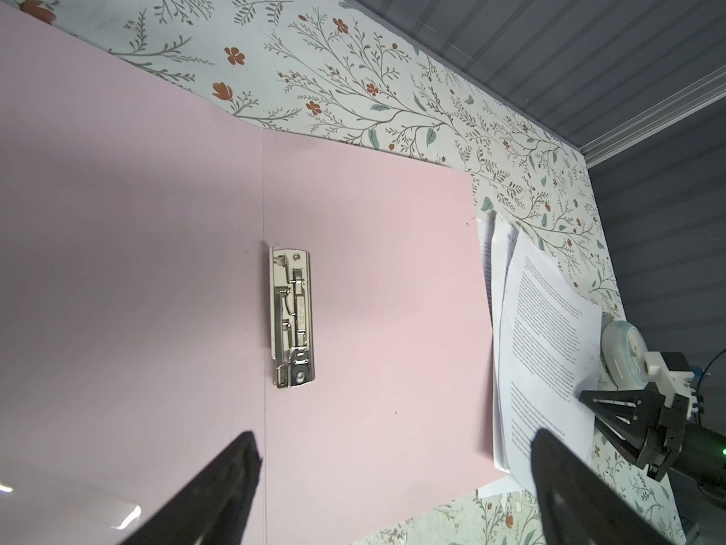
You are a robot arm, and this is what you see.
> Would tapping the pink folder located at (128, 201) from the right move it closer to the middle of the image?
No.
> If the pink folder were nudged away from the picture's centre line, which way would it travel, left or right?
Left.
